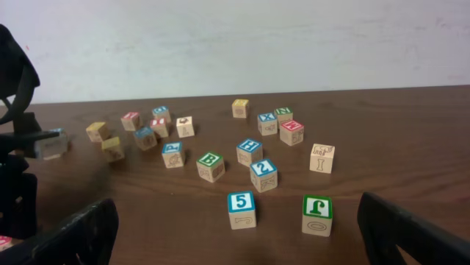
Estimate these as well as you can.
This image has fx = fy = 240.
Which one is closer up, the block near [317, 214] or the blue-edged cube near [250, 147]?
Answer:
The block.
Measure the straight-line distance from the blue-edged cube near [250, 147] to the block near [317, 214]. No need to be exact.
Answer:
The distance is about 14 centimetres.
Longest side of the block near [317, 214] — how long? No need to be exact.
Answer:
My estimate is 4 centimetres.
Estimate how far from the lens the small cube near [322, 154] is. No need to be exact.
Answer:
About 33 centimetres.
